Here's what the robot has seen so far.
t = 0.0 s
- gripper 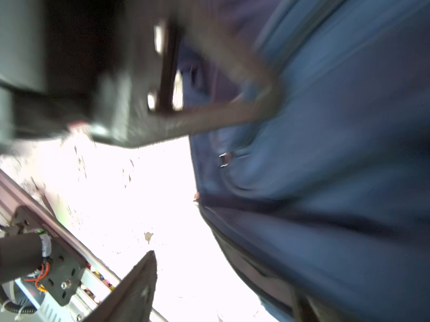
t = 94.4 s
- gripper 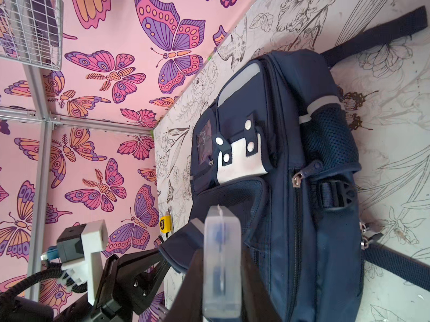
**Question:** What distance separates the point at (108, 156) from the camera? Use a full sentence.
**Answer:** Along the camera's viewing axis, the point at (108, 156) is 81.2 cm out.

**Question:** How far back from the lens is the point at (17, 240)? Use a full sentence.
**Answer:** The camera depth at the point at (17, 240) is 60.3 cm.

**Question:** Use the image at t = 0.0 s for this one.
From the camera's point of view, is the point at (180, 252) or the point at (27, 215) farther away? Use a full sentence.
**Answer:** Of the point at (27, 215) and the point at (180, 252), the more distant from the viewpoint is the point at (27, 215).

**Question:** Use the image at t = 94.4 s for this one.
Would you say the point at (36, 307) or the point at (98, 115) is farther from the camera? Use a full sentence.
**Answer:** Measured from the camera, the farther of the point at (36, 307) and the point at (98, 115) is the point at (98, 115).

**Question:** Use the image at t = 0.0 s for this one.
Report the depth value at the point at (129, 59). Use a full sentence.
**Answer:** The point at (129, 59) lies at roughly 7.0 cm from the camera.

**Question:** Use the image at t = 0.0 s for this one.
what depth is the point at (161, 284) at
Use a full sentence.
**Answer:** The estimated depth of the point at (161, 284) from the camera is 25.4 cm.

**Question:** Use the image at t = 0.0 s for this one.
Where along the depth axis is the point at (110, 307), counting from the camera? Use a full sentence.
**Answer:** The distance between the camera and the point at (110, 307) comes out to 6.3 cm.

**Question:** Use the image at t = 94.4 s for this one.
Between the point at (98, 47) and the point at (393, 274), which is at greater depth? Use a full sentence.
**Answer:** Ranking the point at (98, 47) and the point at (393, 274) by depth, the farther comes out as the point at (98, 47).

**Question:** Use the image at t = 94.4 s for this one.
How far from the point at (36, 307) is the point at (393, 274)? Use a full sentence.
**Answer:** A straight line from the point at (393, 274) to the point at (36, 307) would be 42.6 cm long.

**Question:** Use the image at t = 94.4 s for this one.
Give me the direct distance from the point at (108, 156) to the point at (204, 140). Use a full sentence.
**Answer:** The vector from the point at (108, 156) to the point at (204, 140) has a length of 60.1 cm.

